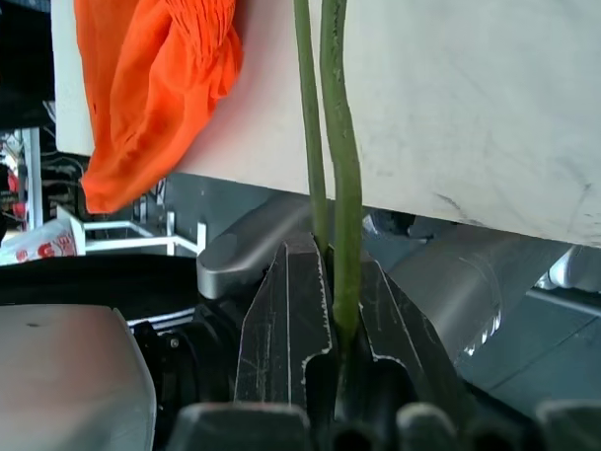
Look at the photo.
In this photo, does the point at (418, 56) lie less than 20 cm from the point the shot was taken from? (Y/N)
Y
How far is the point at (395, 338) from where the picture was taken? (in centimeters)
around 6.1 cm
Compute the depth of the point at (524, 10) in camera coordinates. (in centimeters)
around 11.3 cm
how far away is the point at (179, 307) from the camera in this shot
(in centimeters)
around 82.0 cm
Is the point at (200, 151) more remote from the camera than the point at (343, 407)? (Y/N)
Y
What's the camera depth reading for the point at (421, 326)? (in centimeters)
around 6.4 cm
